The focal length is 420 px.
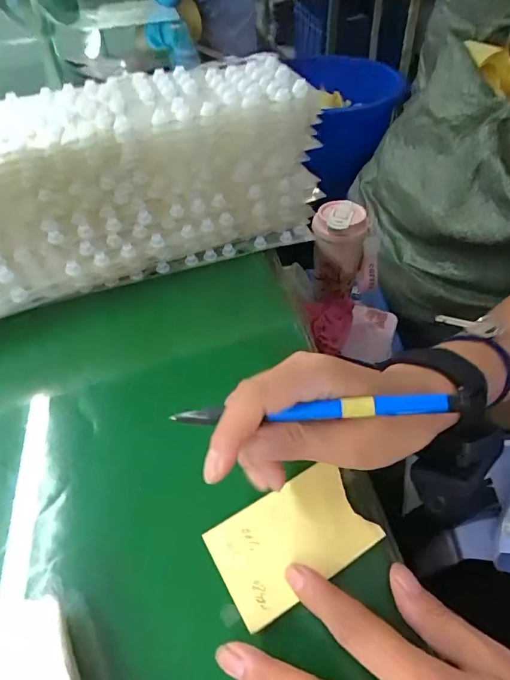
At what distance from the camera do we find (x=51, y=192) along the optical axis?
322mm

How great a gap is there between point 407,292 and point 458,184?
264mm

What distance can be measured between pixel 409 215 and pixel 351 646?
884mm

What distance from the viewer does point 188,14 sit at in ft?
3.338

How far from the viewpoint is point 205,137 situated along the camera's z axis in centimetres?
34.1

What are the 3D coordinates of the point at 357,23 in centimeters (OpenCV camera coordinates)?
(35.8, -110.8, 146.3)

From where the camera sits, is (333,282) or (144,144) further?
(333,282)

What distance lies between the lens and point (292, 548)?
0.769 feet

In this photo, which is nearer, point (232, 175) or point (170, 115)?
point (170, 115)

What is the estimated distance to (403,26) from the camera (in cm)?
157.6

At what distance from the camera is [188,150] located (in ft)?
1.118

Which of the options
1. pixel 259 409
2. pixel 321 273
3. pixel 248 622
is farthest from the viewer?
pixel 321 273

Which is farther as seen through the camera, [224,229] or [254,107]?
[224,229]

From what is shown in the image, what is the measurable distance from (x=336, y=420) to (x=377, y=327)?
57.2cm

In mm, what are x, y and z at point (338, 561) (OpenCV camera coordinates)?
(46, 121, 229)

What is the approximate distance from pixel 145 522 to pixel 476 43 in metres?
0.971

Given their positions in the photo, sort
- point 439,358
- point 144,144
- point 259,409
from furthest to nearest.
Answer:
point 144,144 > point 439,358 > point 259,409

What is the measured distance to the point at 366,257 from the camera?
26.52 inches

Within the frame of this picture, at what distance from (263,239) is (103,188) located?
162 mm

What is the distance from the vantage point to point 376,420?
200 mm

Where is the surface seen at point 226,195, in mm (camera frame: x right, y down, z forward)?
(-26, -132, 381)

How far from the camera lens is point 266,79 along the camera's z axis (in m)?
0.371

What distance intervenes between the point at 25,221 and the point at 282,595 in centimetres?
32.2
